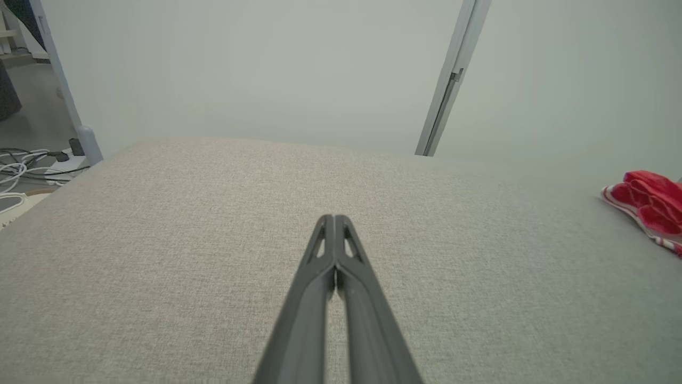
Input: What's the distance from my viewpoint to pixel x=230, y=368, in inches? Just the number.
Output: 6.5
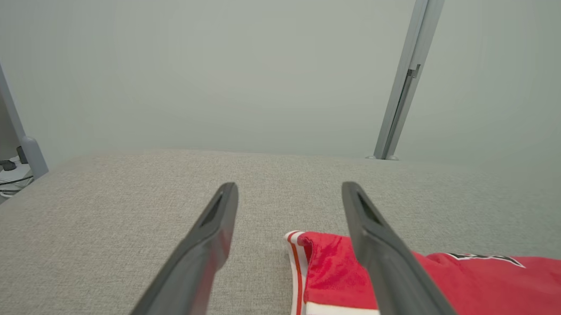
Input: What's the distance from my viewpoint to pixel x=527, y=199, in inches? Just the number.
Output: 14.1
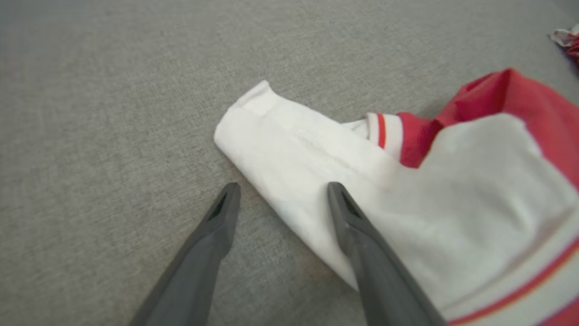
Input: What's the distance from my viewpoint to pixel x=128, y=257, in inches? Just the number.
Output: 3.0
